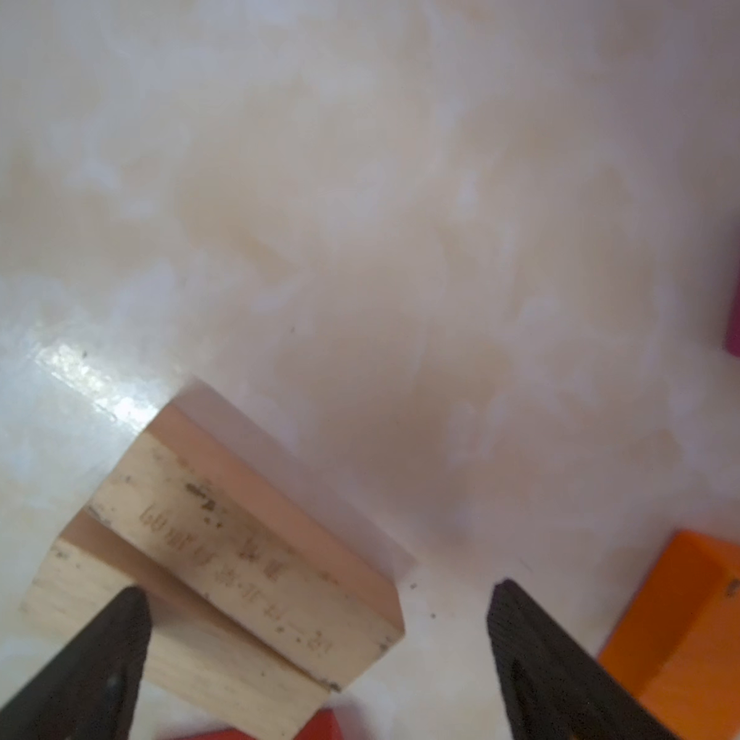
> If the orange block at pixel column 726, row 615 must end up exactly halfway across the photo, which way does it travel, left or right? Return JSON.
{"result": "left"}
> Which of the orange block at pixel column 726, row 615 or the plain engraved wooden block at pixel column 184, row 499 does not have the other one to its right, from the camera's view? Return JSON.
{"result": "the orange block"}
> In an unaltered print of this photo, which half, right or left, should you tell a friend to check for the plain engraved wooden block at pixel column 184, row 499? Return JSON.
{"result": "left"}
